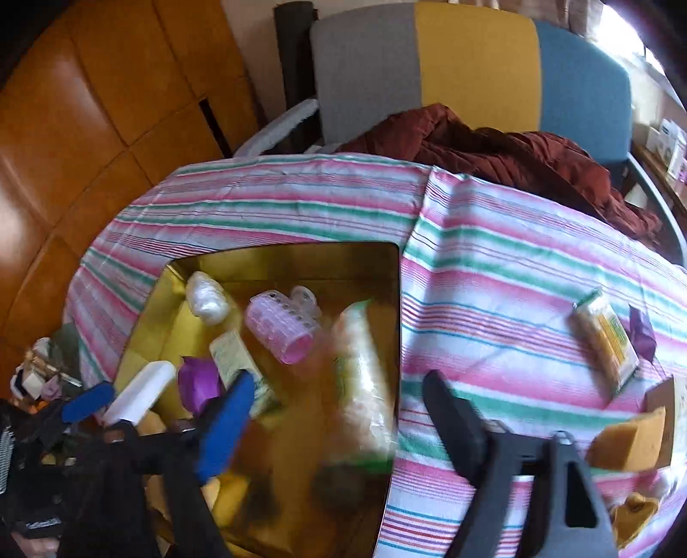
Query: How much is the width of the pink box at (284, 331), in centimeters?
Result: roughly 6.2cm
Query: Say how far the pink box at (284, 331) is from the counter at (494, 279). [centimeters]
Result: roughly 20.5cm
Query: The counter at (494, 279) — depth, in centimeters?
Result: roughly 22.9cm
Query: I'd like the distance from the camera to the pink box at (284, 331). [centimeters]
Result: roughly 20.8cm
